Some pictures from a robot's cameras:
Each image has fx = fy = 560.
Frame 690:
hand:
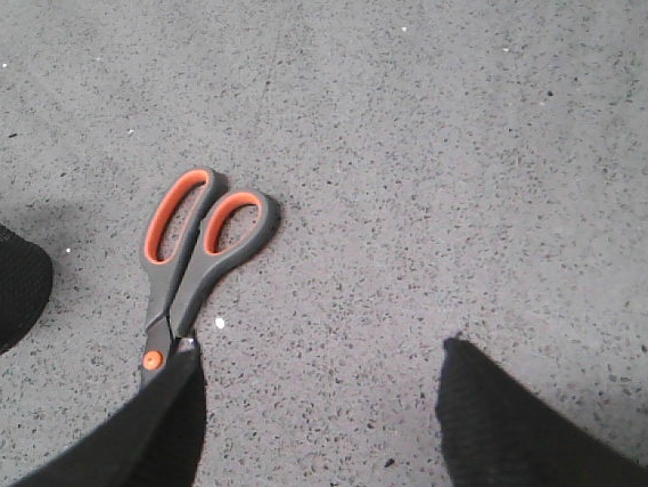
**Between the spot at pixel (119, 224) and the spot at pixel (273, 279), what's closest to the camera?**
spot at pixel (273, 279)

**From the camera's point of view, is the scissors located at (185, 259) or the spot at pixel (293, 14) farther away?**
spot at pixel (293, 14)

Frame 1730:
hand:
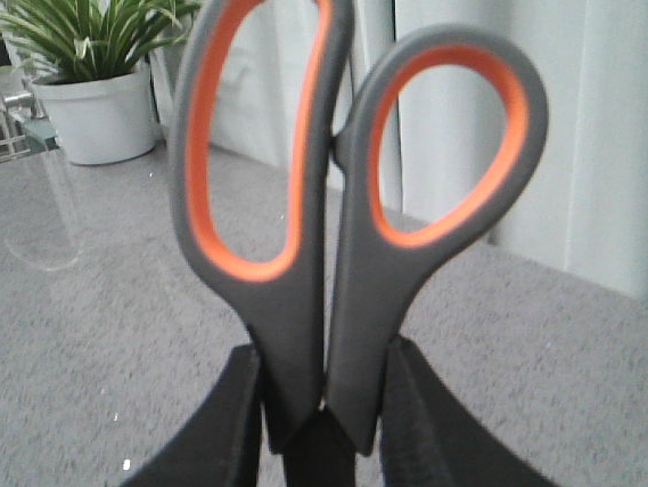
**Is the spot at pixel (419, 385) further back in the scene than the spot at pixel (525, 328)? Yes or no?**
no

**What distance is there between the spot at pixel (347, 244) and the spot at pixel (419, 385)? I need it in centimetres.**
2.9

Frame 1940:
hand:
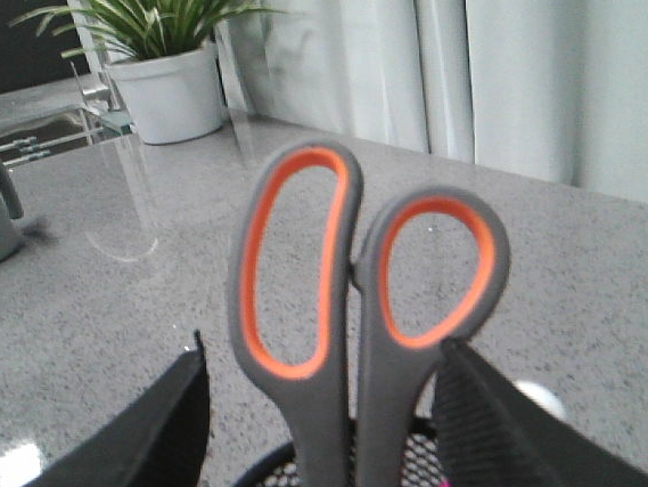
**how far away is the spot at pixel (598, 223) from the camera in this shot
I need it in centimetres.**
43.9

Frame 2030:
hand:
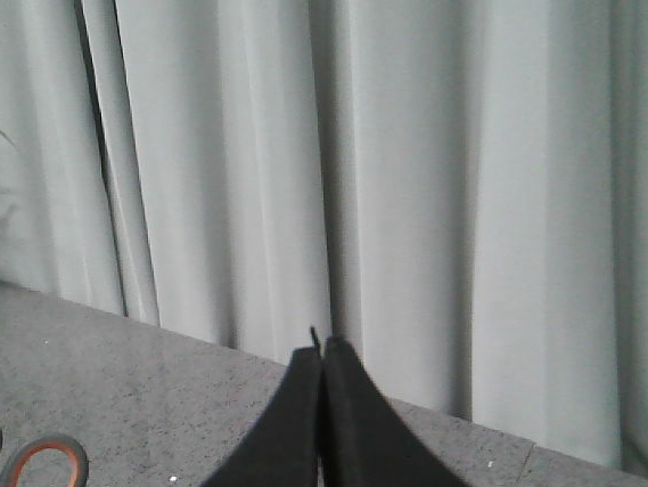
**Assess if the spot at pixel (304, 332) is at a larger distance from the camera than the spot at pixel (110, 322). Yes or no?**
no

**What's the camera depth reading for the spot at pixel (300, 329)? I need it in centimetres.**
61.3

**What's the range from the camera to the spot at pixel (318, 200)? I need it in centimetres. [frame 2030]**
57.3

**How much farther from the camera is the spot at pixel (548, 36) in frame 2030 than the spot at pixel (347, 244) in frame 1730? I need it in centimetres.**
29.5

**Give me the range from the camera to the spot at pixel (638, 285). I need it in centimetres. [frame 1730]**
44.7

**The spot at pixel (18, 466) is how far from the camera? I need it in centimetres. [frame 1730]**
35.0

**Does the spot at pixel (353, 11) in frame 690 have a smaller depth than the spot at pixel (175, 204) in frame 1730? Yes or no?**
no

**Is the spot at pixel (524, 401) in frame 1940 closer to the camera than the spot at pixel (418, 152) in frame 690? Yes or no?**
yes

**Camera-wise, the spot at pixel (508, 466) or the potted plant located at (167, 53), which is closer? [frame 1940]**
spot at pixel (508, 466)

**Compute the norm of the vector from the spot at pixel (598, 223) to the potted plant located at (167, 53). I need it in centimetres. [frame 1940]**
68.6

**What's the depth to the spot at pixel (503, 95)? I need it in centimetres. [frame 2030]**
43.9

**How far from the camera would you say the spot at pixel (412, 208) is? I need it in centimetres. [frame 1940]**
15.7

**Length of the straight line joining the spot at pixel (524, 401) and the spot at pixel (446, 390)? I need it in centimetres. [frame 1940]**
1.9

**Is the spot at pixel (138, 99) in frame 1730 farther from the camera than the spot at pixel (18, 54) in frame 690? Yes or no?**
yes

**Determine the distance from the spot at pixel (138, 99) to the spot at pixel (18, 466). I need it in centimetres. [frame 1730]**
65.4

